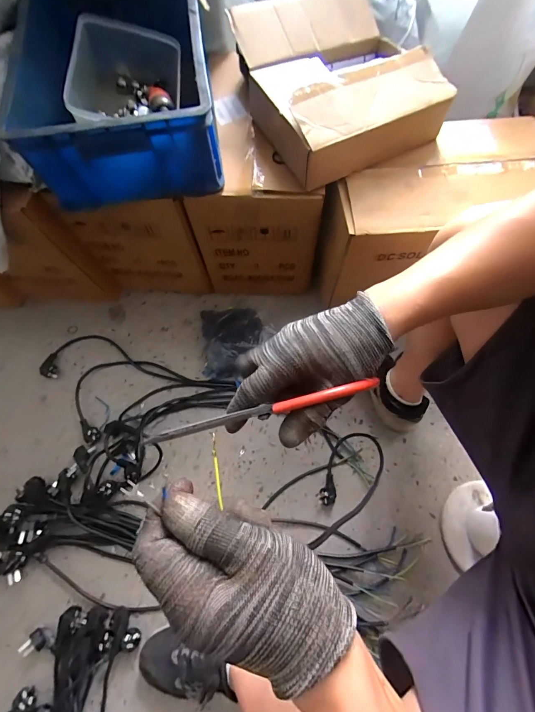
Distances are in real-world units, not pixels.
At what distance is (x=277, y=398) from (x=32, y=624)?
2.502ft

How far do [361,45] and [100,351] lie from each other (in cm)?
88.1

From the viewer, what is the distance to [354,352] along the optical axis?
0.864 ft

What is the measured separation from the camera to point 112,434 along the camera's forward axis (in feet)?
2.449

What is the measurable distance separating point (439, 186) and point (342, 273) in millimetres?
222

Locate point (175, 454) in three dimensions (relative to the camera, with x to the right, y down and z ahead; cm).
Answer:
(-21.3, 22.5, 75.6)

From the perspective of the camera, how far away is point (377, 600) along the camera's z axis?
2.090 feet

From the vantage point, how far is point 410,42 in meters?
0.639

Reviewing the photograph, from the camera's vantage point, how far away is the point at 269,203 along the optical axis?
1.870ft

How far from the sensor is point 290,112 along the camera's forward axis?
0.485m

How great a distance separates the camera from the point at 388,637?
0.403 metres

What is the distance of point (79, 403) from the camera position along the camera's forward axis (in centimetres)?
79.0

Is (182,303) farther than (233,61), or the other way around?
(182,303)

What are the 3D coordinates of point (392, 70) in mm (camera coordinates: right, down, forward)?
(205, -469, 492)

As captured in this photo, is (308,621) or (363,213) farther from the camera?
(363,213)

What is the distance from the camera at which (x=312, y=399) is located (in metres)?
0.260

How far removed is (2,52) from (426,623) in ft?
3.369

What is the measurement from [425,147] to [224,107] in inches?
15.92

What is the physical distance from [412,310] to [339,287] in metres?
0.429

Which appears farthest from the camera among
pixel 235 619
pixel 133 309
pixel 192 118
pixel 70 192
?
pixel 133 309

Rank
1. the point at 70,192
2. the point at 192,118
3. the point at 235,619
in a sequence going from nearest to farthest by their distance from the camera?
the point at 235,619 < the point at 192,118 < the point at 70,192

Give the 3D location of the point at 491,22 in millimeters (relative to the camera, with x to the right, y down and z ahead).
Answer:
(422, -630, 555)

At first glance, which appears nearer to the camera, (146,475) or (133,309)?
(146,475)
